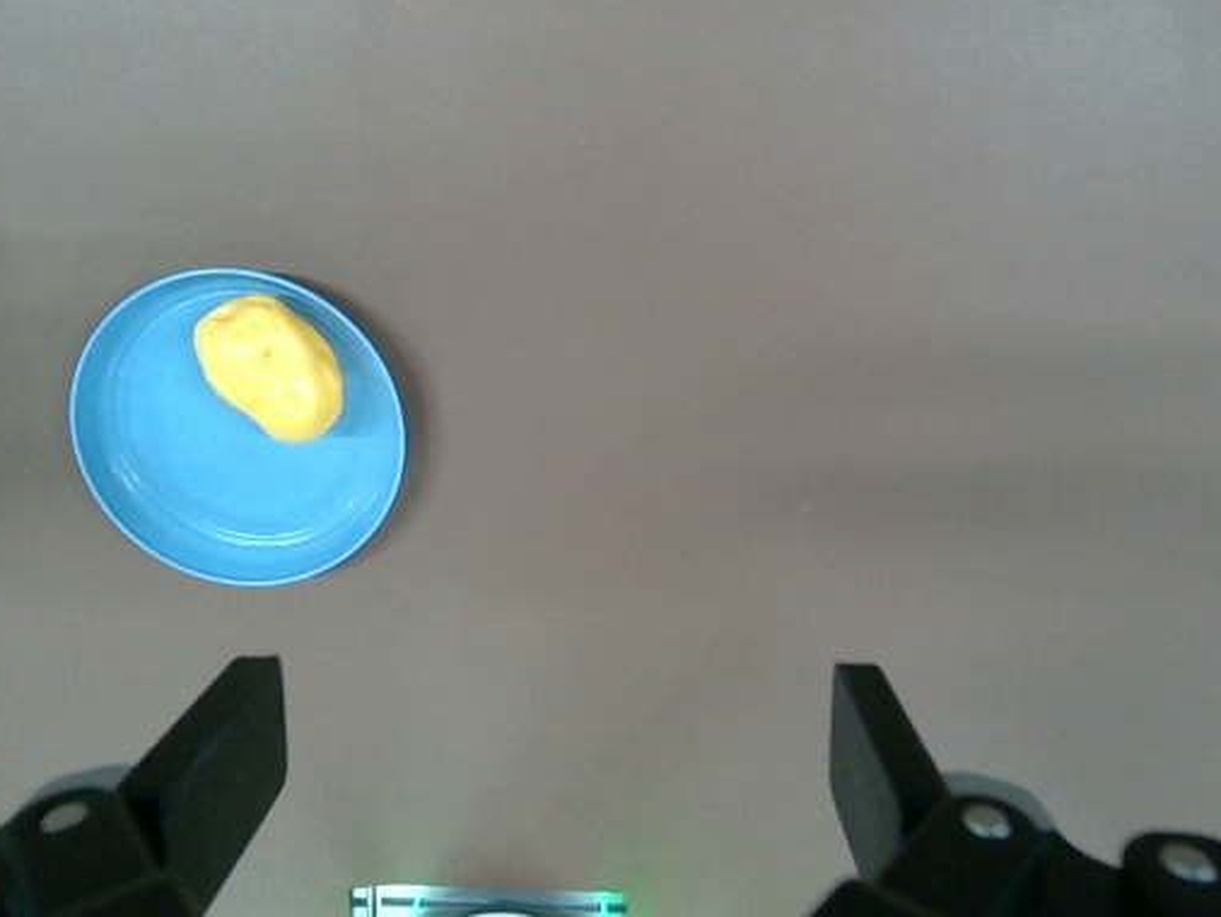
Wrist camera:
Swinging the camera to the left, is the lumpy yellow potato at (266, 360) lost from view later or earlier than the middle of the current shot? Later
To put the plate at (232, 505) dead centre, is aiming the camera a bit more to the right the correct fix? No
